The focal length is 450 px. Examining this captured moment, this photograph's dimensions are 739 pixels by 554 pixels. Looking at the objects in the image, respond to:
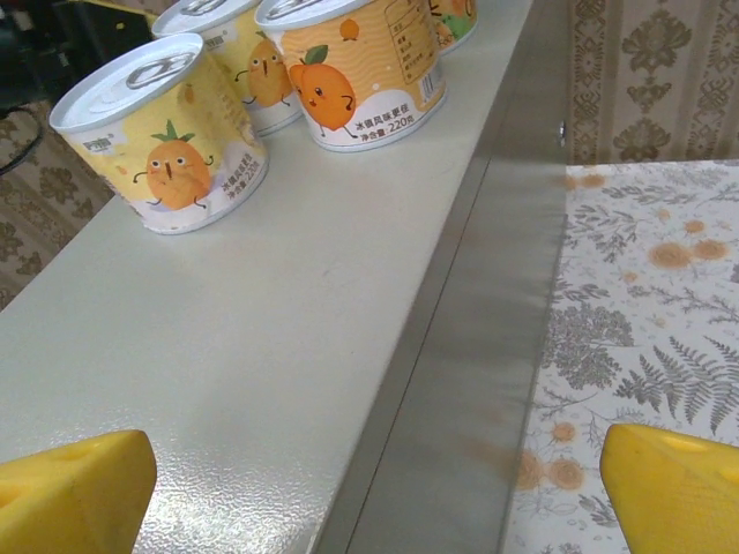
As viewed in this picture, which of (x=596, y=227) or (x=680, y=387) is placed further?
(x=596, y=227)

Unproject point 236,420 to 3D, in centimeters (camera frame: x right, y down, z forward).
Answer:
(-4.2, 4.4, 13.8)

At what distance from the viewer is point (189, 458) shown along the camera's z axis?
0.135 m

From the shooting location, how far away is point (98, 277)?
0.214m

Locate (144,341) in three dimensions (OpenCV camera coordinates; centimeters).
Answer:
(-8.9, 2.5, 17.5)

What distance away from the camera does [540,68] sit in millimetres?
301

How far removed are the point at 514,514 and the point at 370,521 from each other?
1.097ft

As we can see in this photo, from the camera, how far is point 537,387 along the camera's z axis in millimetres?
470

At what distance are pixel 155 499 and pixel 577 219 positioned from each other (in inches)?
23.20

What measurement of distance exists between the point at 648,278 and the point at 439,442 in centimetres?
43.9

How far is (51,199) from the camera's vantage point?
32.05 inches

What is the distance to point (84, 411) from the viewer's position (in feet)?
0.527

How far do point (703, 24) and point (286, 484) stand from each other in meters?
0.634

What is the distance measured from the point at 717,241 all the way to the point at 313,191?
52.3 centimetres

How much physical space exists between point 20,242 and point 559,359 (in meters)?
0.876

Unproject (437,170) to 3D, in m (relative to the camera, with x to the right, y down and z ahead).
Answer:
(0.026, -0.044, 0.186)

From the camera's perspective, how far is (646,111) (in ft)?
1.910

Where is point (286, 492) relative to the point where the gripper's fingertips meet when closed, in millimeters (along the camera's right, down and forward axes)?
(-24, 21, 25)

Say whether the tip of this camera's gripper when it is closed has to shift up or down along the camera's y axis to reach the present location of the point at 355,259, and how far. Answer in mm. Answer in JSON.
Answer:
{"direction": "up", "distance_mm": 42}

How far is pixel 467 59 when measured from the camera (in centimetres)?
23.7

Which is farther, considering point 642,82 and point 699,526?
point 642,82

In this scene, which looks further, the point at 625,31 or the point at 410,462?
the point at 625,31

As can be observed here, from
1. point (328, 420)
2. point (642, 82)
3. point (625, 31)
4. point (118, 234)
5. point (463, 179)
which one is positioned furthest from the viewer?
point (642, 82)

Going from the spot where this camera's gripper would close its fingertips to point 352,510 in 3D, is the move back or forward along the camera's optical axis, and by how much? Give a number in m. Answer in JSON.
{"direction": "forward", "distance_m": 0.028}

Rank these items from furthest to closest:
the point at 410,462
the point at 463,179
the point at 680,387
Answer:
1. the point at 680,387
2. the point at 463,179
3. the point at 410,462

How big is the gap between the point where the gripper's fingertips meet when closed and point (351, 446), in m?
0.030

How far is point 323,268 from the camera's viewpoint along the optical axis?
170 mm
